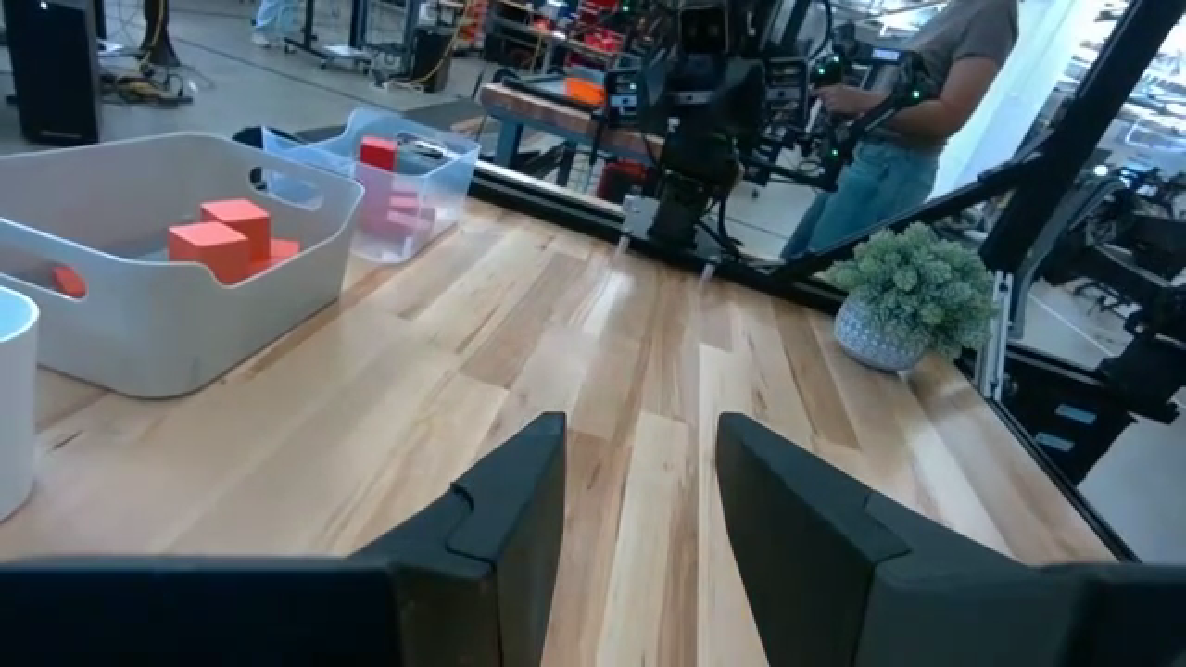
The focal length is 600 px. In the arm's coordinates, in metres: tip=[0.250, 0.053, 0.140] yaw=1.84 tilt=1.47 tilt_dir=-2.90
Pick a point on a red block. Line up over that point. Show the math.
Red block: at (232, 212)
Where the gripper would land: below the image
Error right in the image ≈ -0.223 m
Error up in the image ≈ 0.279 m
Image right, in the arm's axes = (cos(yaw), sin(yaw)) = (cos(1.84), sin(1.84)) = (-0.266, 0.964)
Image up, in the arm's axes = (-sin(yaw), cos(yaw)) = (-0.964, -0.266)
Move = error right × image right + error up × image up = -0.223 × (-0.266, 0.964) + 0.279 × (-0.964, -0.266) = (-0.210, -0.289) m
New position = tip + move = (0.250, 0.053) + (-0.210, -0.289) = (0.040, -0.236) m
Distance to move = √((-0.210)² + (-0.289)²) = 0.357 m
Lined up before the move (within 0.02 m)? 0.357 ≥ 0.02, so no
